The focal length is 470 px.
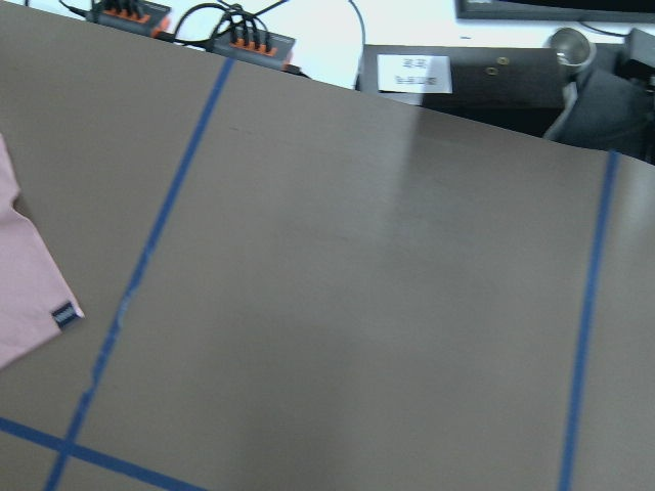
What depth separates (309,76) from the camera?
0.62 m

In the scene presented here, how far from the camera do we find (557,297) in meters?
0.43

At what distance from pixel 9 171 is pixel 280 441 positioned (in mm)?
373

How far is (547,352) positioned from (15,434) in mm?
464

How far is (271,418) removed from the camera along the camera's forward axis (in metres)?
0.40

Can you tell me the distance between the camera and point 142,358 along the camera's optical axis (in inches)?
16.44

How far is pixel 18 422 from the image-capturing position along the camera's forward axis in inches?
15.83

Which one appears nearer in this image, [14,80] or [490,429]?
[490,429]

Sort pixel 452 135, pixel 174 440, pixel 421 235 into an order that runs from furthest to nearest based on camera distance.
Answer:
pixel 452 135 > pixel 421 235 > pixel 174 440

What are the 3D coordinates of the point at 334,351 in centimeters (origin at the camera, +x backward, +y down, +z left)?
(-41.9, 9.5, -0.5)

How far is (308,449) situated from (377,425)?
6.1 centimetres

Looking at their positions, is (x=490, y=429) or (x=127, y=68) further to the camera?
(x=127, y=68)

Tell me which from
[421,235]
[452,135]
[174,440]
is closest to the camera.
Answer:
[174,440]

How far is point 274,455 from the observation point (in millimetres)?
395

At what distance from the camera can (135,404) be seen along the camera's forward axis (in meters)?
0.41

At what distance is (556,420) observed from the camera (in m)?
0.40

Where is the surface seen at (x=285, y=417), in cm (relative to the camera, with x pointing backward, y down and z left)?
(-40.4, 14.8, 3.7)

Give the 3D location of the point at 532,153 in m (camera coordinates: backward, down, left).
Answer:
(-0.475, -0.090, -0.205)

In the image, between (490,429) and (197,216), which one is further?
(197,216)

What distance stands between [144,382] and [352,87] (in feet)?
1.40

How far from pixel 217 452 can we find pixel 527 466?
0.26 meters

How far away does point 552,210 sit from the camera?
1.501 ft

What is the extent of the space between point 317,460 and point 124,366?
0.19 m
